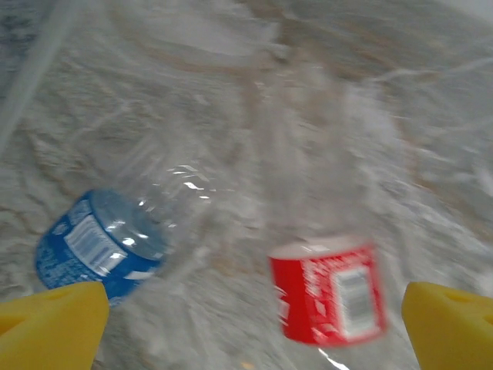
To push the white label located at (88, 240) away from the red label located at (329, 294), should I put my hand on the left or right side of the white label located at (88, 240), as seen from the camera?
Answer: right
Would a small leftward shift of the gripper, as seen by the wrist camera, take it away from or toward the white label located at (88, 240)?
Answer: toward
